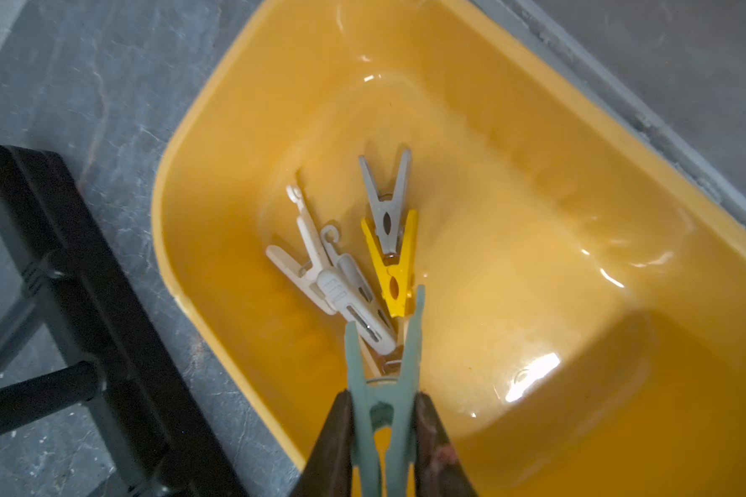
**With respect to the mint clothespin near x=407, y=392, is the small bin near x=187, y=176 on the right or the left as seen in the photo?**
Left.

**If you use the small bin near x=187, y=176 as a reference, is the loose clothespins near x=389, y=255 on the left or the right in the photo?**
Right.

**Thinking about the loose clothespins near x=389, y=255, would the mint clothespin near x=407, y=392 need to go farther away from the camera or closer to the camera to end up in the same spot?**
Farther.

